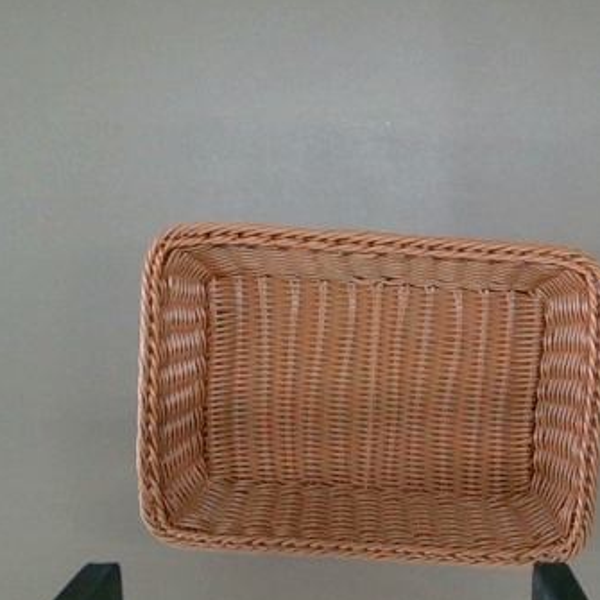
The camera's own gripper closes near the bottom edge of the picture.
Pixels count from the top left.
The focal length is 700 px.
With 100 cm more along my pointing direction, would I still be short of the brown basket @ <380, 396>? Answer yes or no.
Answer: No
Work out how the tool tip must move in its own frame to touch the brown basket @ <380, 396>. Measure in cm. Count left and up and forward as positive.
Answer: -1.6, -3.9, 40.1
